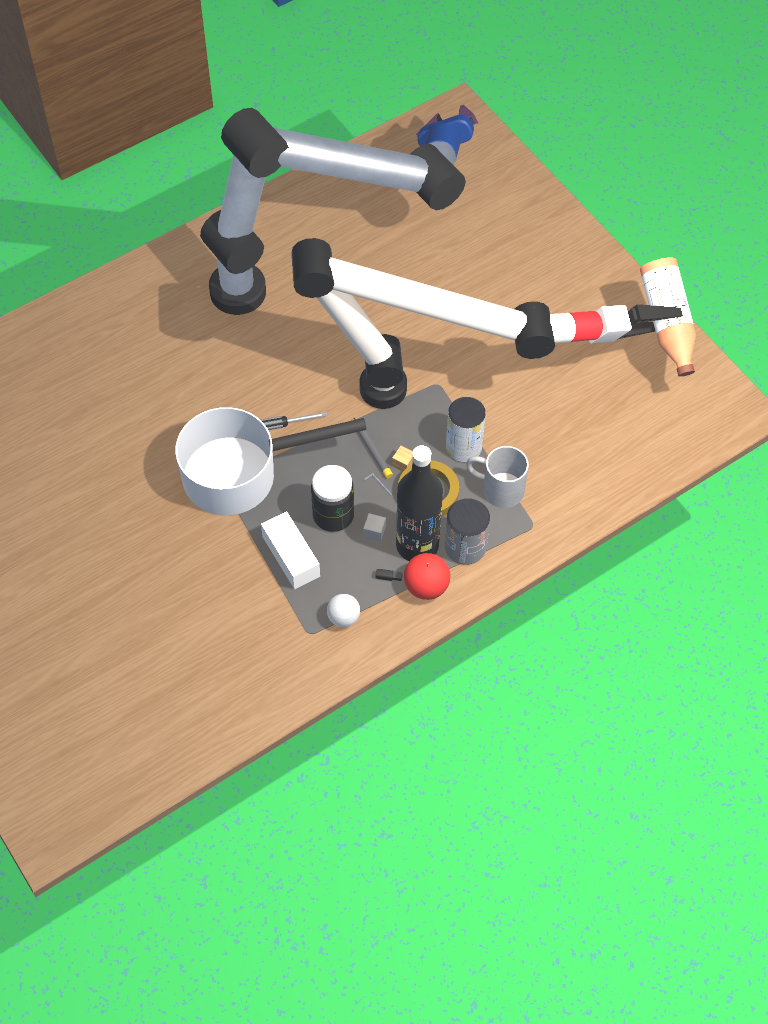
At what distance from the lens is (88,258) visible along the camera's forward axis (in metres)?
4.321

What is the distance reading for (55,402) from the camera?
300.5 cm

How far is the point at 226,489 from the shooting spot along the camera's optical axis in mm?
2803

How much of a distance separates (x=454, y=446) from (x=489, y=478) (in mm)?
105

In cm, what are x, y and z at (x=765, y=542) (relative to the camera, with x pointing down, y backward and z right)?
(7.3, -390.1, 91.8)

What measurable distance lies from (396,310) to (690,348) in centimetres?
58.1

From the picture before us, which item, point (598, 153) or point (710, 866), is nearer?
point (710, 866)

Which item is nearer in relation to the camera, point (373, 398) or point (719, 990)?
point (373, 398)

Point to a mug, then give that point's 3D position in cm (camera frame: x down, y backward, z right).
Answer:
(502, 475), at (-6.6, -292.5, 21.4)

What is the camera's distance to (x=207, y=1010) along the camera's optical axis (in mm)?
3343

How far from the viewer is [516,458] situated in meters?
2.874

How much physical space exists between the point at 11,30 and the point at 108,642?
2015mm

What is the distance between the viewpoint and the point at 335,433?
2841mm

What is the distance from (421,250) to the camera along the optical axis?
318.9 cm

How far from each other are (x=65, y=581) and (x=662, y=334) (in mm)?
1136

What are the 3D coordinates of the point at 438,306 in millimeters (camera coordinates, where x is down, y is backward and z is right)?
(-344, -2713, 91)

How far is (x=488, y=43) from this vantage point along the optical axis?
4725mm

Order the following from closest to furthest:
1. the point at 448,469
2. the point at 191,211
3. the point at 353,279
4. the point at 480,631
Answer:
the point at 353,279 → the point at 448,469 → the point at 480,631 → the point at 191,211
